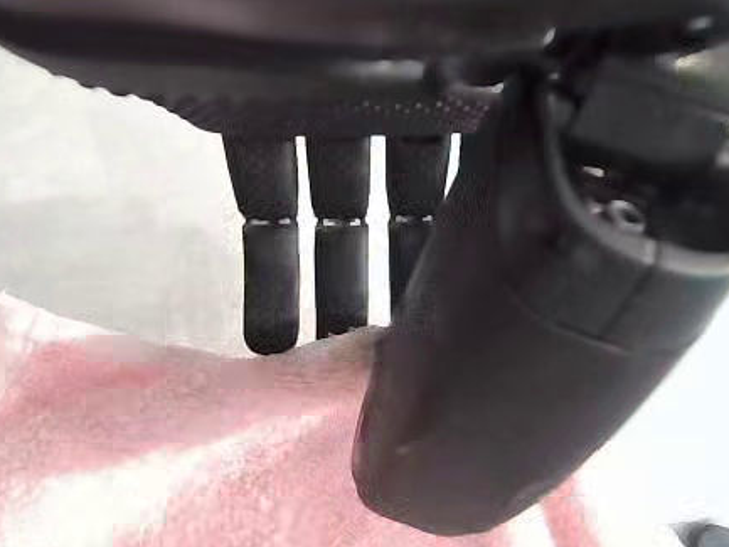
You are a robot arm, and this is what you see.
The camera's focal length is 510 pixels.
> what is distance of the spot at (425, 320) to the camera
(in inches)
The camera is separated from the spot at (425, 320) by 2.8 in.
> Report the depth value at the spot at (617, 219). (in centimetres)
Looking through the camera, the spot at (617, 219) is about 5.2 cm away.
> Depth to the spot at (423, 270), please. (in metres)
Seen from the camera, the spot at (423, 270) lies at a depth of 0.071 m.
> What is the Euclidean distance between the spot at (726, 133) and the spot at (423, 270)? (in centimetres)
The real-world distance between the spot at (726, 133) and the spot at (423, 270) is approximately 3.8 cm.
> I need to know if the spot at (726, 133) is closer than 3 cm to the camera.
nope
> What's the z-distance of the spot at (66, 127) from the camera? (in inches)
Along the camera's viewing axis, the spot at (66, 127) is 12.5 in out.
